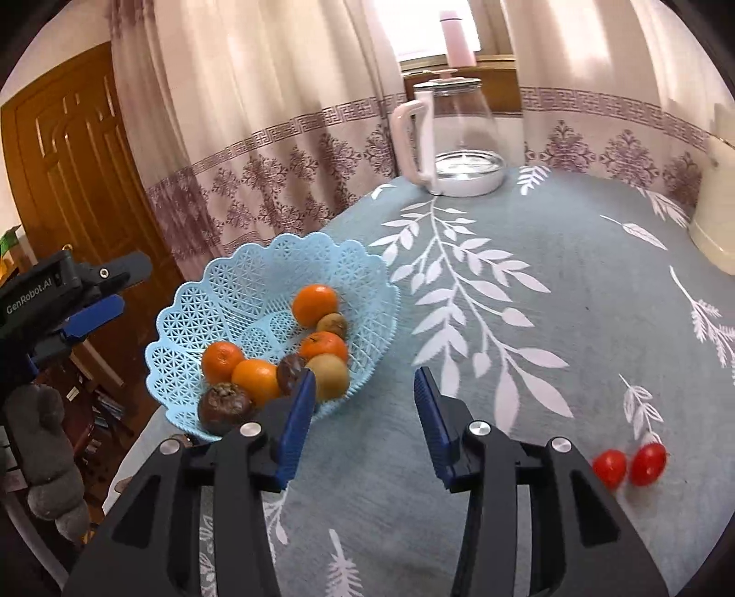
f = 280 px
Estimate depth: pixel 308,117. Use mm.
621mm
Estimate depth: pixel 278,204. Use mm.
803mm
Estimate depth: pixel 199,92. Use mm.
731mm
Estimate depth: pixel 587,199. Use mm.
313mm
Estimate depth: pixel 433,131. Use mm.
359mm
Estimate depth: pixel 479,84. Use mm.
304mm
